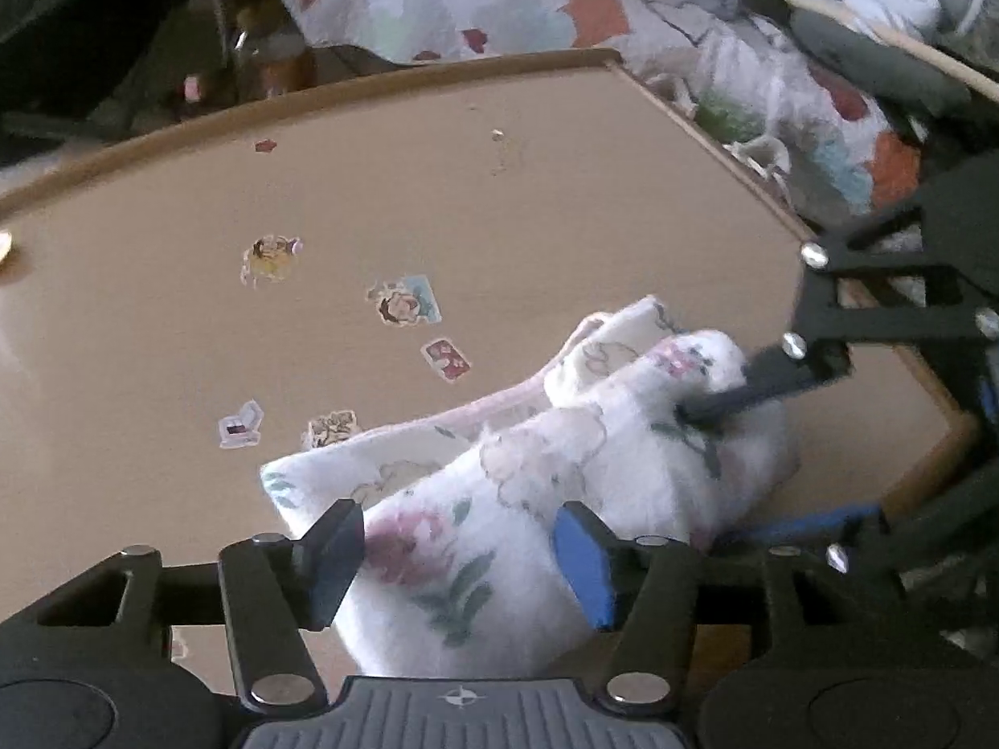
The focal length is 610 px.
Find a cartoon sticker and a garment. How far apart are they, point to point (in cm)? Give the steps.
Cartoon sticker: pixel (406, 302), depth ≈ 25.9 cm
Garment: pixel (460, 588), depth ≈ 14.1 cm
Offset in the image plane ≈ 8.6 cm
Depth offset = 25.9 - 14.1 = 11.8 cm
Distance = √(offset in the image plane² + depth offset²) = √(8.6² + 11.8²) = 14.6 cm
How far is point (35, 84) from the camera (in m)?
0.498
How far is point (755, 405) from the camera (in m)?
0.170
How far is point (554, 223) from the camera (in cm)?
29.6
